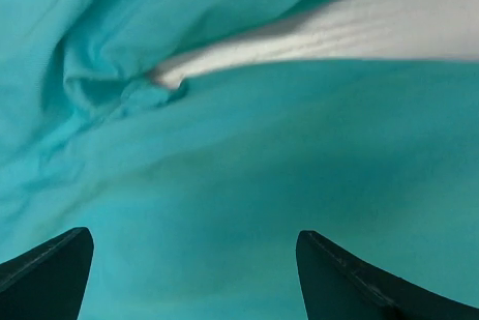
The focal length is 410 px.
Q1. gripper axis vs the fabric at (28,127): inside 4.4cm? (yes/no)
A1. no

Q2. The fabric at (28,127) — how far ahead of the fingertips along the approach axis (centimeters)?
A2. about 9.8cm

